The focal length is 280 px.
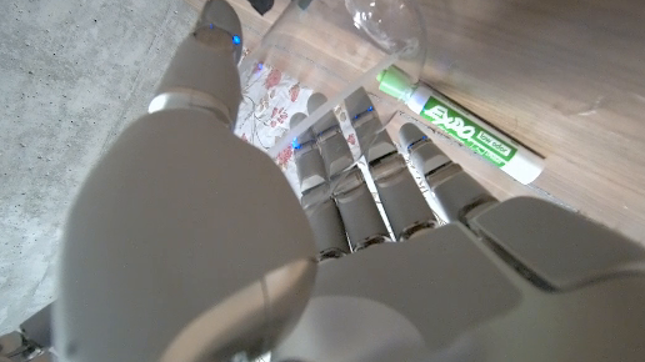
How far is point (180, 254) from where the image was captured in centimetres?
4.4

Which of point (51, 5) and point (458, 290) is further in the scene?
point (51, 5)

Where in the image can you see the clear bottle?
(340, 24)

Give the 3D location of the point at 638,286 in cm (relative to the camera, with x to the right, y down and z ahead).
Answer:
(5.5, 1.7, 4.8)

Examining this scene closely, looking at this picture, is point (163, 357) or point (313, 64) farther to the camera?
point (313, 64)

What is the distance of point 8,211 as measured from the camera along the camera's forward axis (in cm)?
66.2

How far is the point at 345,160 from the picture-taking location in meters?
0.12

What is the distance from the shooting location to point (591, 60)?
89 millimetres

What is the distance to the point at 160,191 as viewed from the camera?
0.158 ft

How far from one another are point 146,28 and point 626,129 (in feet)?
2.73

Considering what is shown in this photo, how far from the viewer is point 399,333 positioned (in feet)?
0.17

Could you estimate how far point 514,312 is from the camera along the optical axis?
5.0cm

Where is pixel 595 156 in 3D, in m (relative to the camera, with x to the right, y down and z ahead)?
(0.135, -0.011, 0.138)

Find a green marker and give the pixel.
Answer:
[459,125]

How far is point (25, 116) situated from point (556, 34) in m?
0.87

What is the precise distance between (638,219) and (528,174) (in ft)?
0.23

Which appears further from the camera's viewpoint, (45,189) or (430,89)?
(45,189)

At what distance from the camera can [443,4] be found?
0.361 feet
